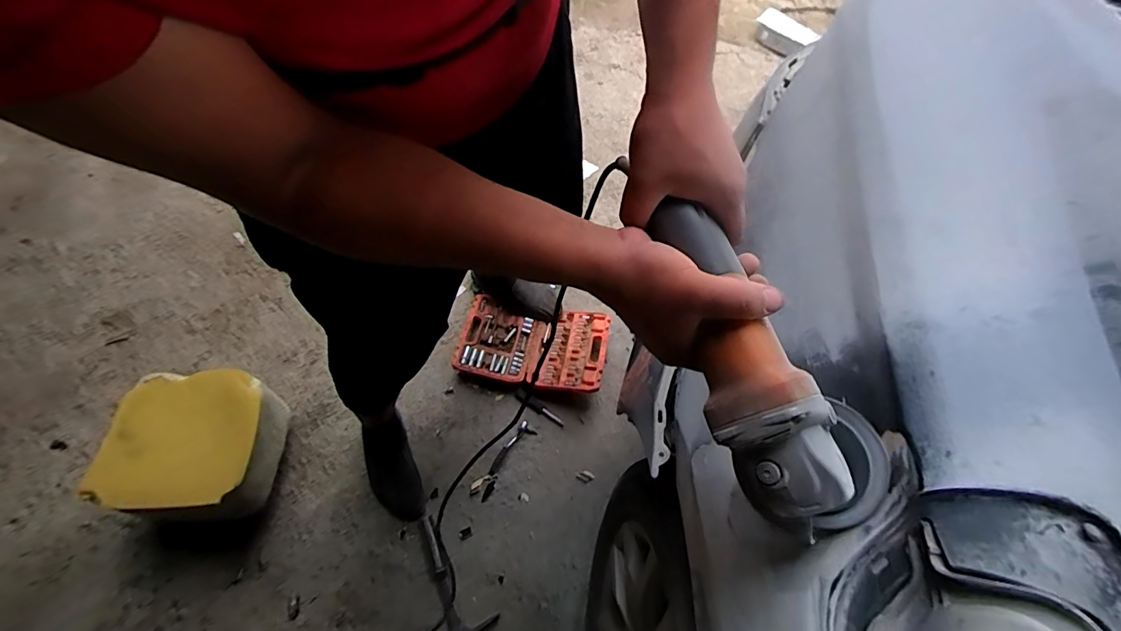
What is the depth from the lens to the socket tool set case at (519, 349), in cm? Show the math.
Edge pixels: (458, 336), (606, 358)
Physical size parallel to the image plane: about 40.8 cm
Apparent size = sqrt((606 - 458)^2 + (358 - 336)^2) = 150 px
Focal length: about 470 px
Distance from the camera = focal length * physical size / apparent size = 470 * 40.8 / 150 = 127.8 cm
